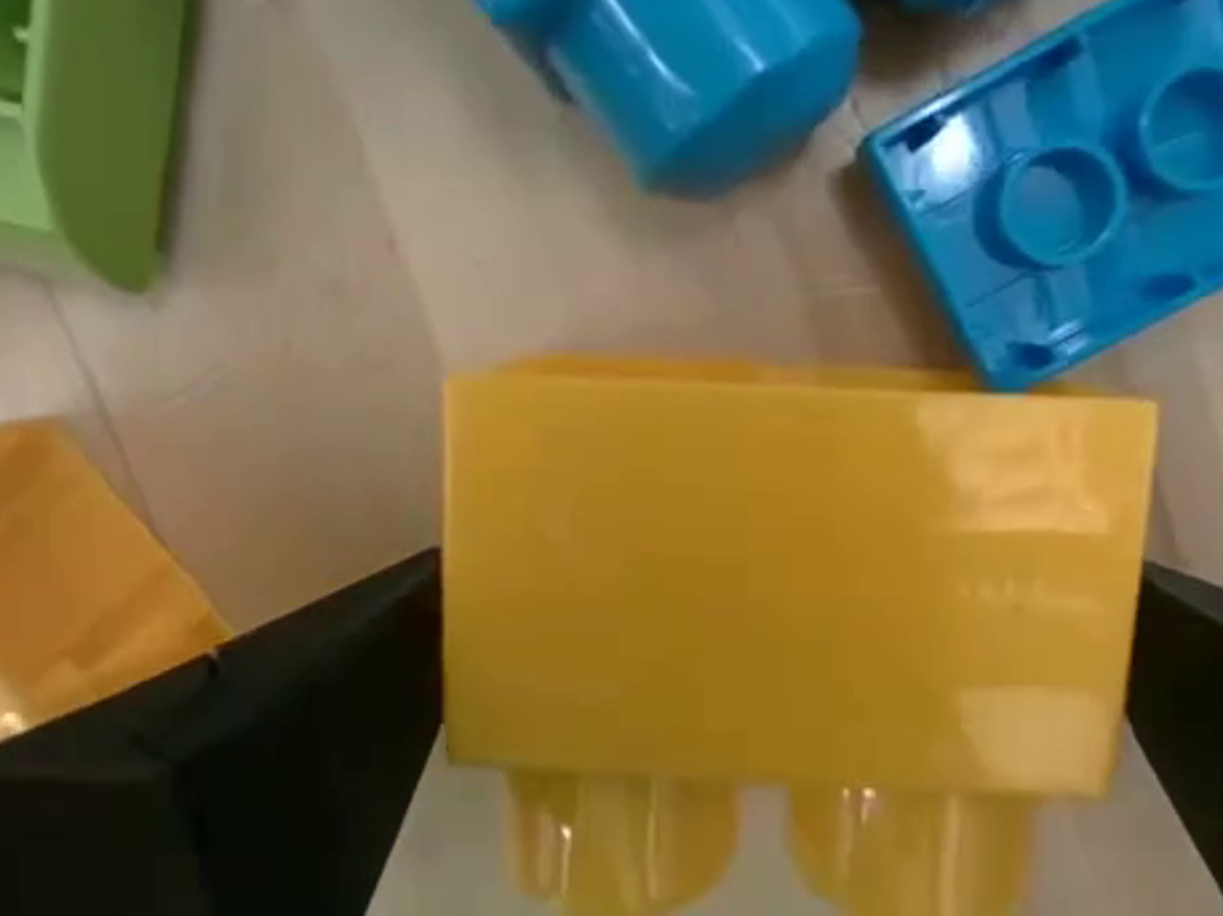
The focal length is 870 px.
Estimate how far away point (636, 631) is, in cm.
8.0
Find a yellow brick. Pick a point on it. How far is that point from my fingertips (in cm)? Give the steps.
Where the fingertips would meet: at (787, 588), depth ~ 10.9 cm
Yellow brick: at (799, 596), depth ~ 7.9 cm
Ahead = object depth - fingertip depth = 7.9 - 10.9 = -3.0 cm
Right of the fingertips ~ -0.2 cm
Down from the fingertips ~ -0.4 cm
Straight-line distance = sqrt(ahead**2 + right**2 + down**2) = sqrt((-3.0)**2 + (-0.2)**2 + (-0.4)**2) = 3.0 cm
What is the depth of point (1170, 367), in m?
0.104
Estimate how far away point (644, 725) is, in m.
0.081
